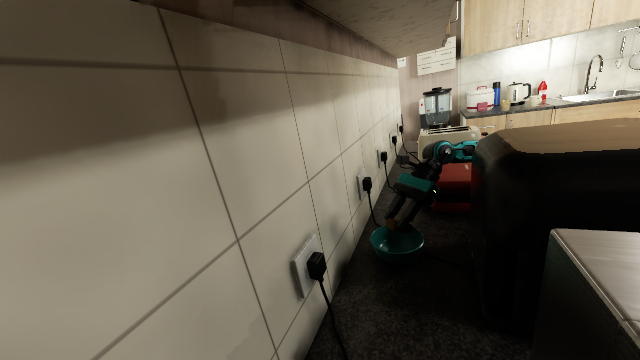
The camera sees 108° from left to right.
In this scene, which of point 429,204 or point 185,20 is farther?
point 429,204

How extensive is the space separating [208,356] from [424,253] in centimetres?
53.9

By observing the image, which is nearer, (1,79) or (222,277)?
(1,79)

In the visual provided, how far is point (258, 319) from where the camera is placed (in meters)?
0.325

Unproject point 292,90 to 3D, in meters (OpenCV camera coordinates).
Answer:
(-0.049, -0.160, 0.417)

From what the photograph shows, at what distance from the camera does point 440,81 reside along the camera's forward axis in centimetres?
292.6

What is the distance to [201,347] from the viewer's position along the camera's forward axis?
0.246m

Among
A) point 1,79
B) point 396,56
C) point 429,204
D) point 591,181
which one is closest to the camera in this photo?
point 1,79

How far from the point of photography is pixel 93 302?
0.556 feet

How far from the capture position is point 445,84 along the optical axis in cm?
291.6

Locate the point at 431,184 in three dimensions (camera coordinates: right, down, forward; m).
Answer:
(0.265, 0.011, 0.556)

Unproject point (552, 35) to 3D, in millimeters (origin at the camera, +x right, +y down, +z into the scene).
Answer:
(2176, -1352, 2188)

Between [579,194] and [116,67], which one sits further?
[579,194]

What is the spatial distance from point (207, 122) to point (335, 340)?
0.444 metres

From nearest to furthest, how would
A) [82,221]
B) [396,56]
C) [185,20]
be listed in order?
[82,221] < [185,20] < [396,56]

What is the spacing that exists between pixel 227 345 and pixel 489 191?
42.8 cm

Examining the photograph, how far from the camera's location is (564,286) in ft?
0.619

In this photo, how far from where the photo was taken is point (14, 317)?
138 millimetres

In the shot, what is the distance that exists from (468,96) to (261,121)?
2.963 m

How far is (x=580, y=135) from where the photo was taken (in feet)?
1.193

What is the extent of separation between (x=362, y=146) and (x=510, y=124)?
2.338 metres

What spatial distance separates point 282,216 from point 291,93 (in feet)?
0.706

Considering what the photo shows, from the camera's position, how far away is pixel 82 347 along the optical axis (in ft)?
0.537
